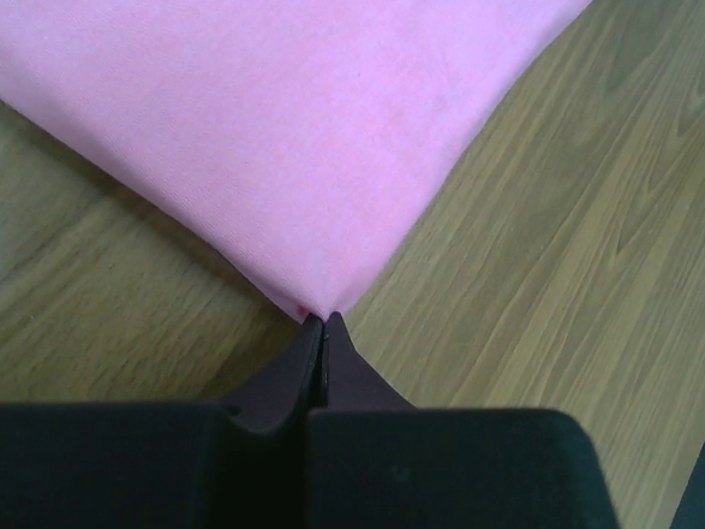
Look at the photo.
Question: Depth order question: does the spot at (574,527) come after the spot at (64,374) going away from the camera? Format: JSON
Answer: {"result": false}

Question: Figure out whether the spot at (685,290) or the spot at (94,87) is nearer the camera. Format: JSON
Answer: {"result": "spot at (94,87)"}

Question: How far into the scene is the spot at (296,266), counting from the camera, in inches? Format: JSON
Answer: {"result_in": 5.5}

Question: What is the depth separation between the spot at (252,25) and the spot at (635,372), the farther of the two, in inches? Format: JSON
Answer: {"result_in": 5.7}

Question: Compute the norm of the vector from the spot at (574,527) to the spot at (685,290). [inches] Format: JSON
Answer: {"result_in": 13.2}

